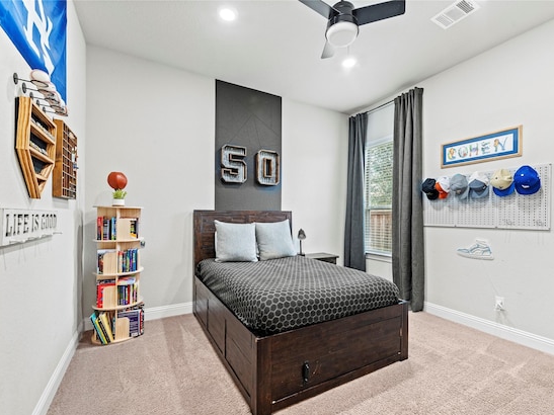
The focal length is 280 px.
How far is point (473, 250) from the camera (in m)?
2.849
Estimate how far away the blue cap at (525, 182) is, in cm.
240.2
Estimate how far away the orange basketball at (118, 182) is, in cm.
256.2
